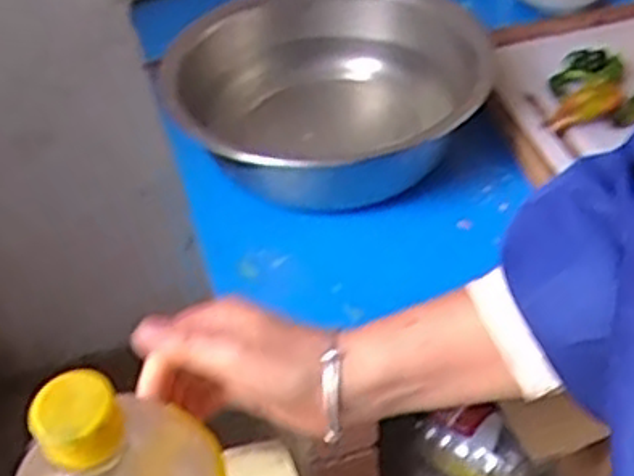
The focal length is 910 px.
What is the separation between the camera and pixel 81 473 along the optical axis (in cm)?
42.7

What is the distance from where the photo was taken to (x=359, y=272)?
0.88 m

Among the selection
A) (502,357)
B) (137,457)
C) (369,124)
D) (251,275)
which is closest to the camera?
(137,457)

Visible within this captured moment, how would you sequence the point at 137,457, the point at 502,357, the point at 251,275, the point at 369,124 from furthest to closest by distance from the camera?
the point at 369,124 → the point at 251,275 → the point at 502,357 → the point at 137,457

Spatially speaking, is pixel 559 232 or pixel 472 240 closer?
pixel 559 232

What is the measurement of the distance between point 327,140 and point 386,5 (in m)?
0.18

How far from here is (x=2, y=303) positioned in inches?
66.57

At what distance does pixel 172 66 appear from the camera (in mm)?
973

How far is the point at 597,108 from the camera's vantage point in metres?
0.90

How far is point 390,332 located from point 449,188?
44.3 cm

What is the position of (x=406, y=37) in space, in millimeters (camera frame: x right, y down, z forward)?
(98, -220, 1003)

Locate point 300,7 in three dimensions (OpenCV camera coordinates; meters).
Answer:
(-0.019, -0.265, 1.044)

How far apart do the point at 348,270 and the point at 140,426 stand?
1.421ft

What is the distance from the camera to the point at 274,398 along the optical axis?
0.51m

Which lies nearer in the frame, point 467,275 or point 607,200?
point 607,200

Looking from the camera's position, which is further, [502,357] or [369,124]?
[369,124]

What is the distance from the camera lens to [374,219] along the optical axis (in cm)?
90.6

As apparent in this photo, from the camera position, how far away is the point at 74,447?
0.41m

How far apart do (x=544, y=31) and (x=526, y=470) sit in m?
0.69

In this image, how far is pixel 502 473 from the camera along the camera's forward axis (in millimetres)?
1397

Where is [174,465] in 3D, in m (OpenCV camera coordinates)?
(-0.074, 0.119, 0.475)

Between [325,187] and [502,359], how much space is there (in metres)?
0.40

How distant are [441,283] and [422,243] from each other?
0.04 m
